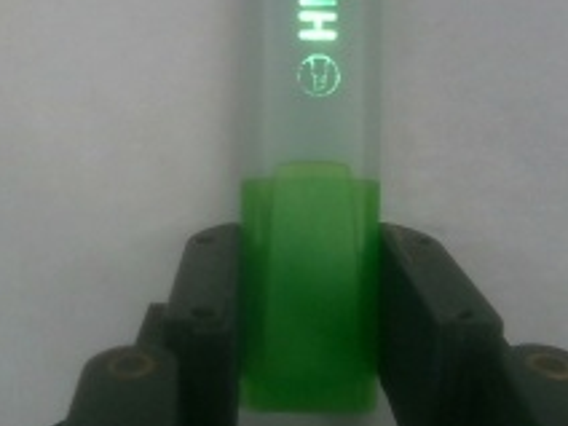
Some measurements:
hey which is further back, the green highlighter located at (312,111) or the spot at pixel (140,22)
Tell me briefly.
The spot at pixel (140,22), by depth.

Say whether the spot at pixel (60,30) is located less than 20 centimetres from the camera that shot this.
yes

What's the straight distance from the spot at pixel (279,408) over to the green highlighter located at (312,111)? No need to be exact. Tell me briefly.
Straight line: 4 centimetres.

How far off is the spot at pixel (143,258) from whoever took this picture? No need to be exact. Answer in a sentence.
That's 11 centimetres.

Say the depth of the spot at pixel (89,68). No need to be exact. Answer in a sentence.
It's roughly 11 centimetres from the lens.

